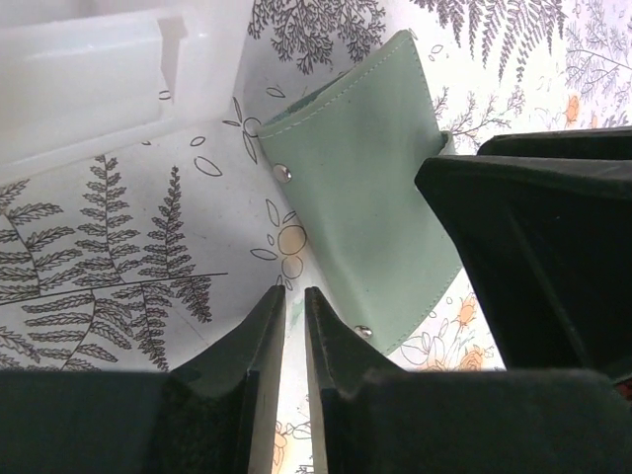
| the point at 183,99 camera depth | 5 inches |
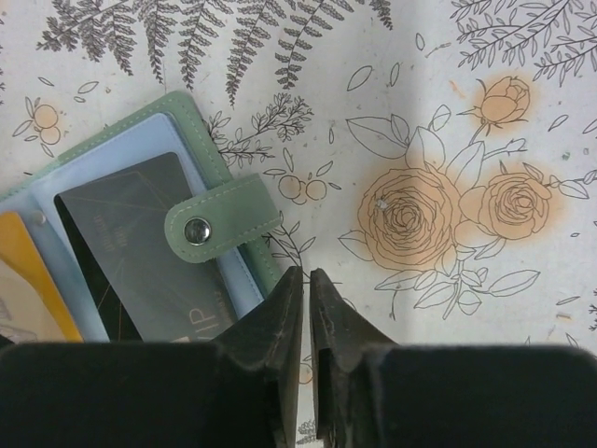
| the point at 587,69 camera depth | 6 inches |
